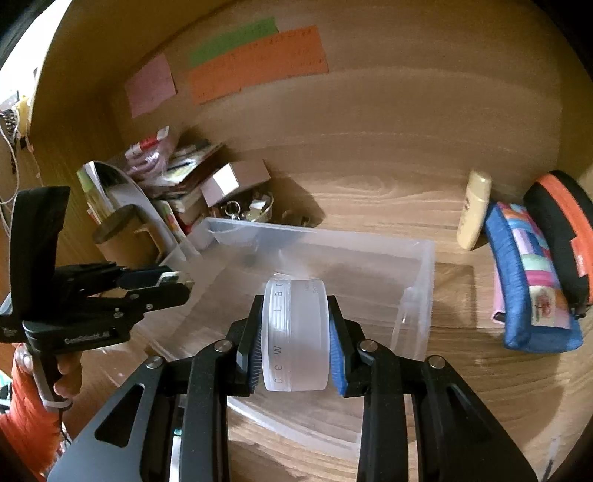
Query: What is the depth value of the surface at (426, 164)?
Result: I'd say 231 mm.
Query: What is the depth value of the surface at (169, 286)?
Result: I'd say 161 mm.
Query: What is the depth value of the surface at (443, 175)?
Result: I'd say 229 mm.
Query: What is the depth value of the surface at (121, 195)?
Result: I'd say 300 mm.
